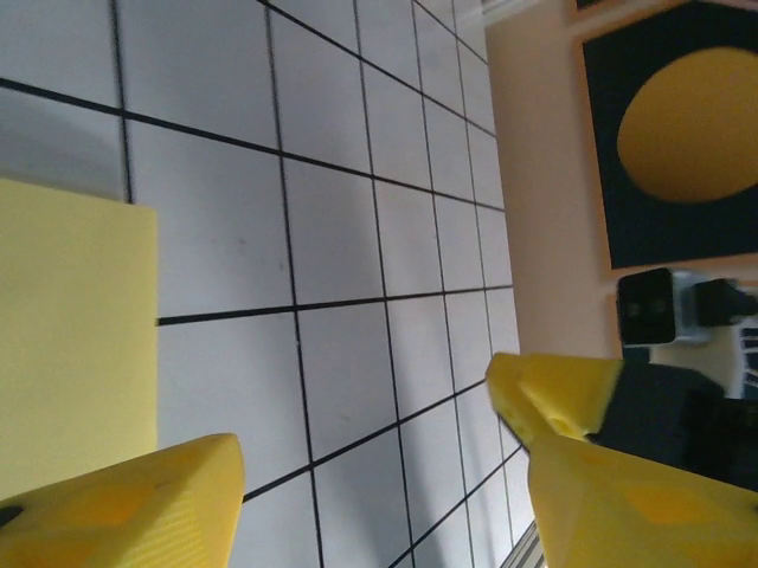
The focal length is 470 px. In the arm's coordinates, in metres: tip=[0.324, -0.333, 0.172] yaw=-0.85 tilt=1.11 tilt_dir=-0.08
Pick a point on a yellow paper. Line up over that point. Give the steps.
Yellow paper: pixel (77, 253)
Going straight down, the gripper lands at: (50, 420)
Offset right in the image ≈ 0.001 m
Offset up in the image ≈ 0.070 m
Image right, in the arm's axes = (cos(yaw), sin(yaw)) = (cos(-0.85), sin(-0.85)) = (0.660, -0.751)
Image up, in the arm's axes = (-sin(yaw), cos(yaw)) = (0.751, 0.660)
Move = offset right * image right + offset up * image up = 0.001 * (0.660, -0.751) + 0.070 * (0.751, 0.660) = (0.053, 0.045) m
New position = tip + move = (0.324, -0.333) + (0.053, 0.045) = (0.377, -0.288) m
Length of the move = sqrt(0.053^2 + 0.045^2) = 0.070 m
Lined up to begin with (within 0.02 m)? 0.070 >= 0.02, so no
